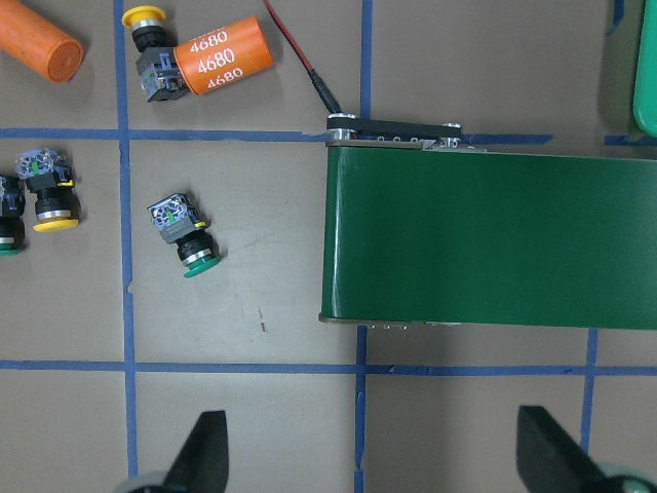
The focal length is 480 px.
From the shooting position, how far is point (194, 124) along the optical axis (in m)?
0.471

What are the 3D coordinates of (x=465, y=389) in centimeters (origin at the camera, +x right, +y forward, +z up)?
(14.1, 49.9, -14.8)

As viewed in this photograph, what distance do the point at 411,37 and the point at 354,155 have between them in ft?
0.494

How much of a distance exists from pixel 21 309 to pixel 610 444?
63.5 cm

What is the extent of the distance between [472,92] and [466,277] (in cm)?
18.7

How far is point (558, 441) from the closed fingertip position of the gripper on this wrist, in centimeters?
6.1

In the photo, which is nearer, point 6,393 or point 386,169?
point 386,169

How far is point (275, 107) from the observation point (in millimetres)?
469

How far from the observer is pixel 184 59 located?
0.422 meters

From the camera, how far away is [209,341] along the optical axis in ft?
1.620

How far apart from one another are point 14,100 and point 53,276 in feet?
0.587

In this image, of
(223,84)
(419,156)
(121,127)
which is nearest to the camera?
(419,156)

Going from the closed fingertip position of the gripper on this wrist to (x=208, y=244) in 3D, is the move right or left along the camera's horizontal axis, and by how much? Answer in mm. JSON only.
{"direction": "left", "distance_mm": 132}

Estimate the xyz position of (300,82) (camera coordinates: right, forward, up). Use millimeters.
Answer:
(-30, 467, 162)

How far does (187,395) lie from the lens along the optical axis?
50.0 cm

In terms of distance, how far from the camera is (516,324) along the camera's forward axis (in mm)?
416

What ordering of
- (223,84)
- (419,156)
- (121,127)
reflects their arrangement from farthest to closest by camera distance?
(121,127)
(223,84)
(419,156)

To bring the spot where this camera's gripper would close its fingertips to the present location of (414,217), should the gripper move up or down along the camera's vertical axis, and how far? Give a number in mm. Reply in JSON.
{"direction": "up", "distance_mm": 84}

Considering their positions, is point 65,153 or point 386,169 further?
point 65,153

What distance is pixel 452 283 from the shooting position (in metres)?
0.414

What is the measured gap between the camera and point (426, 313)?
1.357 feet

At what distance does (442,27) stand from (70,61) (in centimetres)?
35.7

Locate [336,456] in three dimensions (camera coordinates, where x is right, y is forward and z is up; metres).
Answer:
(0.005, 0.507, -0.222)

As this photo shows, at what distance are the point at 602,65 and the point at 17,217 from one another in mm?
597

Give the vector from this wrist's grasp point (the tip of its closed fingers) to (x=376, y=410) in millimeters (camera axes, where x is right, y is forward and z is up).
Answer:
(35, 341, -113)

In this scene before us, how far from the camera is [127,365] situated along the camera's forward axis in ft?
1.627

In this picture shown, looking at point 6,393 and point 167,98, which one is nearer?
point 167,98
